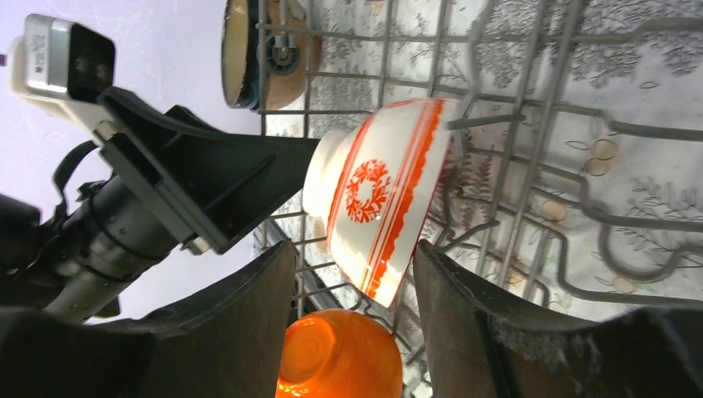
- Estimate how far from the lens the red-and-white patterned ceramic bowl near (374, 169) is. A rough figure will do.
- 15 centimetres.
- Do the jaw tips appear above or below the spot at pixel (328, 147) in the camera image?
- The jaw tips appear below the spot at pixel (328, 147) in the camera image.
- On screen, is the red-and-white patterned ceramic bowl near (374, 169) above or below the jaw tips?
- The red-and-white patterned ceramic bowl near (374, 169) appears above the jaw tips in the frame.
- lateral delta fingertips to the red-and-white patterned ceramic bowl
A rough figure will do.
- 1 centimetre right.
